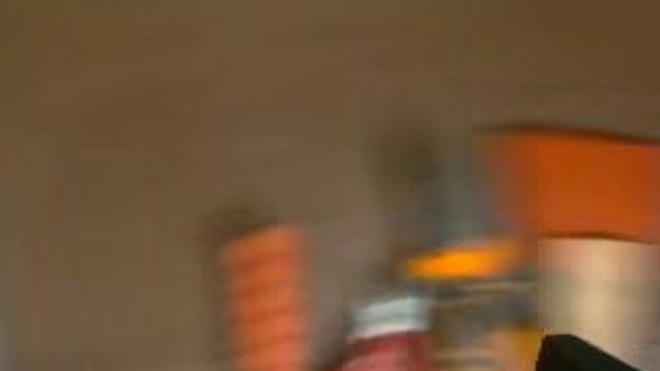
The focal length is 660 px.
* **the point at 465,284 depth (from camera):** 0.35 metres
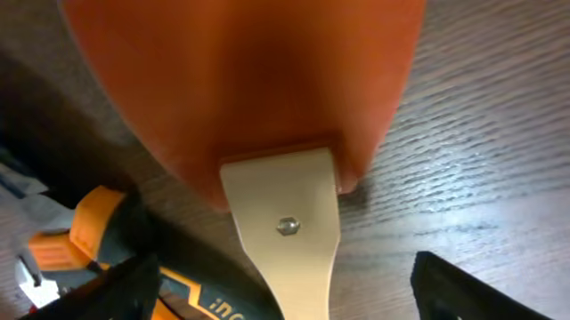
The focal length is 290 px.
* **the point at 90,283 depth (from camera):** 0.07 metres
